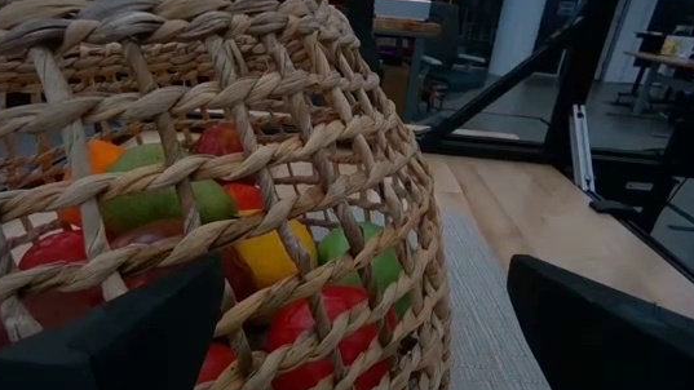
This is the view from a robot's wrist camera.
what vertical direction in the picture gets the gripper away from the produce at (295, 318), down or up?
Up.
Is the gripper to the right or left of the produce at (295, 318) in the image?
Right.
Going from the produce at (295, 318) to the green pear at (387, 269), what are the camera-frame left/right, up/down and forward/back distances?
Right 1.6 inches, up 0.6 inches and forward 1.0 inches.
